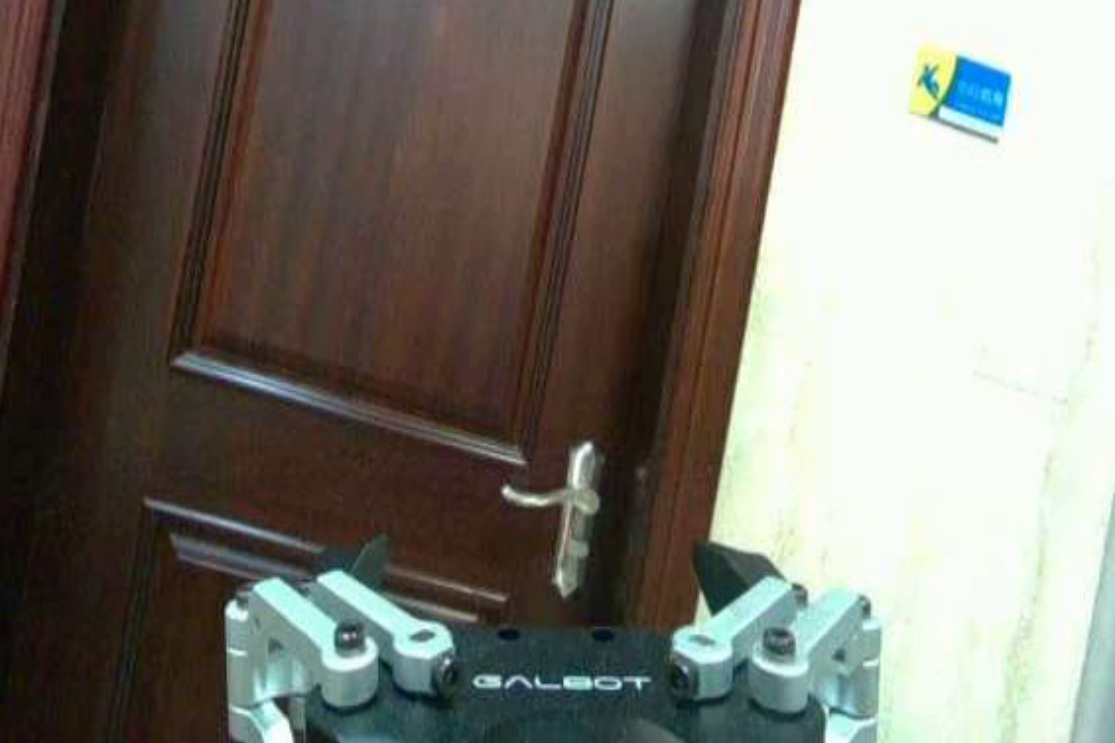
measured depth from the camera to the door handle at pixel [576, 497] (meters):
0.74
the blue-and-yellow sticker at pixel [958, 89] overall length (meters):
0.11
